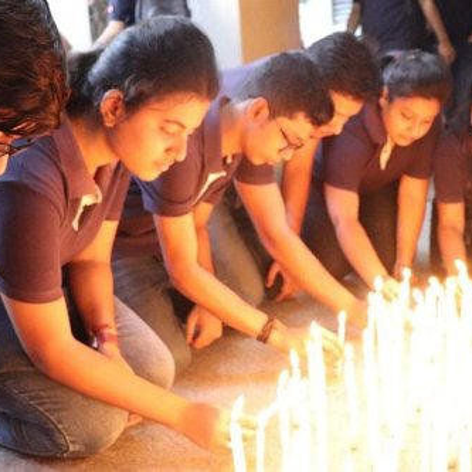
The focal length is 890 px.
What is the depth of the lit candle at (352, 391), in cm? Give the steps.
Edges: (347, 343), (355, 450)
True span ≈ 19.6 cm
Span in pixels = √((355 - 347)² + (450 - 343)²) = 107 px
Distance = focal length × true span / span in pixels = 890 × 19.6 / 107 = 163.0 cm
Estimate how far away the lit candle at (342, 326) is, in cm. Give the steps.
Edges: (342, 311), (341, 345)
True span ≈ 6.7 cm
Span in pixels = √((342 - 341)² + (345 - 311)²) = 34 px
Distance = focal length × true span / span in pixels = 890 × 6.7 / 34 = 175.4 cm
